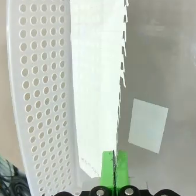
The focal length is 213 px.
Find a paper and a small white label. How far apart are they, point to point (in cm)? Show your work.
Paper: at (98, 78), depth ≈ 20.9 cm
Small white label: at (148, 126), depth ≈ 20.5 cm
Offset across the image ≈ 6.8 cm
Depth offset = 20.9 - 20.5 = 0.4 cm
Straight-line distance = √(offset across the image² + depth offset²) = √(6.8² + 0.4²) = 6.8 cm
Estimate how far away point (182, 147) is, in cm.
19.3
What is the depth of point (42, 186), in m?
0.239
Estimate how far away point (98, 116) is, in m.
0.223
